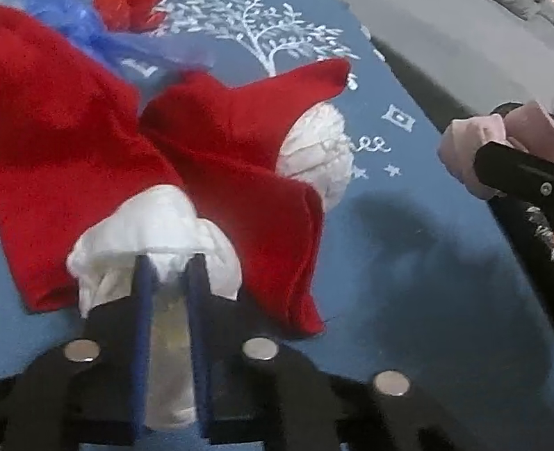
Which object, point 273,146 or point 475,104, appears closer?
point 273,146

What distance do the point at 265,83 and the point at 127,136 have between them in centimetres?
6.7

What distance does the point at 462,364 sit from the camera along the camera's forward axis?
0.187 metres

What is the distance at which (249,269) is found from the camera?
6.51 inches

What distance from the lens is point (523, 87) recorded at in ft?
2.036

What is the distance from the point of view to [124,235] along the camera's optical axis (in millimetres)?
121

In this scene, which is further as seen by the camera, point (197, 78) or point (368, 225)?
point (368, 225)

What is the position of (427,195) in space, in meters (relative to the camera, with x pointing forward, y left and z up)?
(0.262, -0.098, 0.016)

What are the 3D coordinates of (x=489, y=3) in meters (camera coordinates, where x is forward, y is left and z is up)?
(1.175, -0.771, 0.681)

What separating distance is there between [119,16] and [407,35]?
0.535m

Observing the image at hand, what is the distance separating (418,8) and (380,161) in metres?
0.624

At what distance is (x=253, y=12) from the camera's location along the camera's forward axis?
35.9 cm

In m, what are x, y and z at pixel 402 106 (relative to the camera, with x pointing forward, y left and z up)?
(0.328, -0.106, 0.091)

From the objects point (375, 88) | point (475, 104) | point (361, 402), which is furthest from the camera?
point (475, 104)

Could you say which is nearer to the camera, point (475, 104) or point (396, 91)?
point (396, 91)

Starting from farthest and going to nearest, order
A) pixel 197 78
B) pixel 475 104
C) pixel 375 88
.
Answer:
pixel 475 104, pixel 375 88, pixel 197 78

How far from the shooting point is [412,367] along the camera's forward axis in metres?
0.178

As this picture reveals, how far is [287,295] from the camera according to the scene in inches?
6.24

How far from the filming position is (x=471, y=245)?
0.802 ft

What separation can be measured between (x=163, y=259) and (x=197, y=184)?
2.43 inches

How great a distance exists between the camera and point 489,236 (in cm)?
25.6

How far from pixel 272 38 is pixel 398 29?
406 mm
